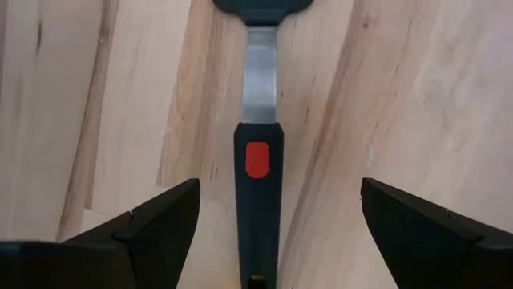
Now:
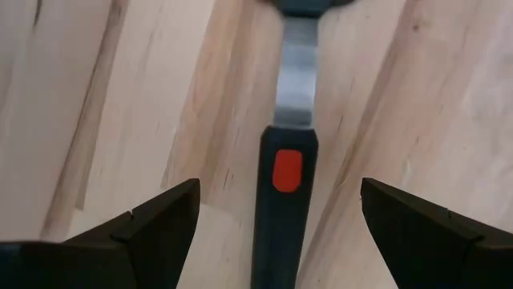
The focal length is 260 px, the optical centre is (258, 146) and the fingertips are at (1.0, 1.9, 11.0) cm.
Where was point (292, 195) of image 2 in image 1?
[264, 180]
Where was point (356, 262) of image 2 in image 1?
[333, 235]
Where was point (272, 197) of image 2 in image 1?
[248, 184]
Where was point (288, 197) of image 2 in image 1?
[261, 182]
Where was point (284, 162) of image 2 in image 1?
[253, 153]
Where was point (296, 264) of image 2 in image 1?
[276, 243]
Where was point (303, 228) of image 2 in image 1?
[278, 208]
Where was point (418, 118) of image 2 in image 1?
[375, 105]
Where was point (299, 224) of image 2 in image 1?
[274, 205]
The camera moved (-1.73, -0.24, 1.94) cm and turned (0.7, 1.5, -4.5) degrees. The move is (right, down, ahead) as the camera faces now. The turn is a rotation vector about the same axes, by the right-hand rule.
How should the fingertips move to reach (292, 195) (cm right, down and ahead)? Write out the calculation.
Same point in image 1: (264, 180)
Lens distortion: small
With the camera's turn undone = (264, 180) rotated by (-0.7, -1.5, 4.5) degrees = (254, 183)
Disparity in x = 254 − 292 = -38 px
Pixels from centre = 254 − 258 = -4 px
Depth = (focal length × move right − pixels from centre × move ahead) / disparity = (260 × (-1.73) − (-4) × 1.94) / (-38) = (-449.8 − (-7.76)) / (-38) = -442.04 / (-38) = 11.6 cm
Right of the camera = (x − centre x) × depth / focal length = (292 − 258) × 11.6 / 260 = 1.5 cm
Down from the camera = (y − centre y) × depth / focal length = (195 − 146) × 11.6 / 260 = 2.2 cm
Offset = (right, down, depth) − fingertips = (1.5, 2.2, 11.6) − (1.0, 1.9, 11.0) = (0.5, 0.3, 0.6) cm
Between the fingers? maybe
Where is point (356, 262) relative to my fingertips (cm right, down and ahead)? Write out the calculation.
Same point in image 1: (333, 235)
Lens distortion: small
With the camera's turn undone = (333, 235) rotated by (-0.7, -1.5, 4.5) degrees = (319, 243)
Disparity in x = 319 − 356 = -37 px
Pixels from centre = 319 − 258 = 61 px
Depth = (focal length × move right − pixels from centre × move ahead) / disparity = (260 × (-1.73) − 61 × 1.94) / (-37) = (-449.8 − 118.34) / (-37) = -568.14 / (-37) = 15.4 cm
Right of the camera = (x − centre x) × depth / focal length = (356 − 258) × 15.4 / 260 = 5.8 cm
Down from the camera = (y − centre y) × depth / focal length = (262 − 146) × 15.4 / 260 = 6.9 cm
Offset = (right, down, depth) − fingertips = (5.8, 6.9, 15.4) − (1.0, 1.9, 11.0) = (4.8, 5.0, 4.4) cm
Between the fingers? no
